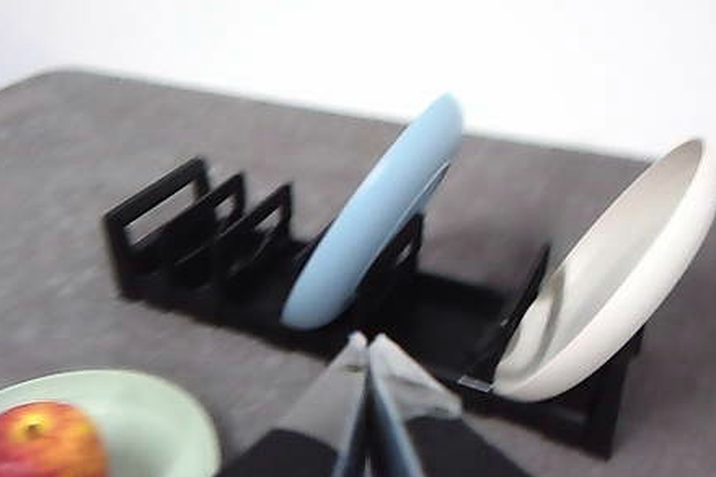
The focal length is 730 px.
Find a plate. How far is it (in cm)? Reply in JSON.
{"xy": [406, 175], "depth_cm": 43.2}
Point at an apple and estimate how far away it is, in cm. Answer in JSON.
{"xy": [39, 450], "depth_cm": 38.6}
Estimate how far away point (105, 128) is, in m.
0.912
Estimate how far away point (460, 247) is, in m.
0.663
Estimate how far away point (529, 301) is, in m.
0.525
